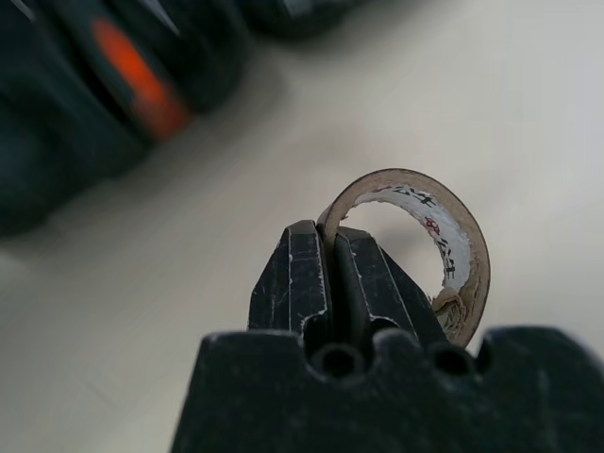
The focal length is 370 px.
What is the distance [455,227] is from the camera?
4.36 inches

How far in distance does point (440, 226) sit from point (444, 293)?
20 millimetres

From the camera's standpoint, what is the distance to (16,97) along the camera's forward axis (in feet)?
0.429

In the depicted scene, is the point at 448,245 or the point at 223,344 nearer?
the point at 223,344

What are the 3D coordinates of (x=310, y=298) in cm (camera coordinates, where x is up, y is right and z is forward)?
(-1.3, 0.2, 6.7)

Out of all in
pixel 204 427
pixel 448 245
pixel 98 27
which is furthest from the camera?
pixel 98 27

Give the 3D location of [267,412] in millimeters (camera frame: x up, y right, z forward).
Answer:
(-24, -4, 48)

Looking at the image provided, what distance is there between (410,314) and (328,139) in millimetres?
93

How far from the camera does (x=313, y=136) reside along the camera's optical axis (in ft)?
0.477

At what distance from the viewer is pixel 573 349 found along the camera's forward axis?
57mm

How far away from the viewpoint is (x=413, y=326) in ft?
0.204

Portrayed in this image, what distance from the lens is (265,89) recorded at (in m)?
0.154

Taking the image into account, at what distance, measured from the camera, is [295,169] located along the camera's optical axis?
0.458 feet

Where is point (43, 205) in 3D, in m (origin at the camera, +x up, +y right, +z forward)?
(0.007, -0.091, 0.133)

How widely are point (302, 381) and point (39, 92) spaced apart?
139 millimetres

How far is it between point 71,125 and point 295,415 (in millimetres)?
126

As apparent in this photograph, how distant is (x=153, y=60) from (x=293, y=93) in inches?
2.13

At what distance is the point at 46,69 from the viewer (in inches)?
5.24

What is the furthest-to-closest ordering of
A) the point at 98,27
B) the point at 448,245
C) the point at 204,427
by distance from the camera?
the point at 98,27
the point at 448,245
the point at 204,427

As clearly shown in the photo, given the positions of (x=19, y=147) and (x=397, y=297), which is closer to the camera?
(x=397, y=297)

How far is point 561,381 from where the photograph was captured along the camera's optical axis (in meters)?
0.052

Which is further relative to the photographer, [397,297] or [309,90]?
[309,90]

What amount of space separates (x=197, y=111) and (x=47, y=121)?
0.052 meters
